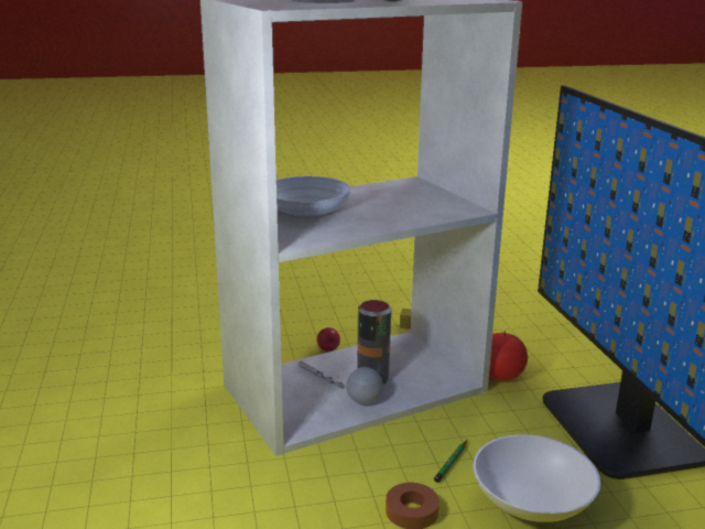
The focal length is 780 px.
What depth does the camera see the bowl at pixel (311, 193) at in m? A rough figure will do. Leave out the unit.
1.19

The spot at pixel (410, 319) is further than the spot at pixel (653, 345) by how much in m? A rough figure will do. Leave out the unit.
0.39

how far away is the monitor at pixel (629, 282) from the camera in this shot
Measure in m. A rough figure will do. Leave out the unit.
1.12

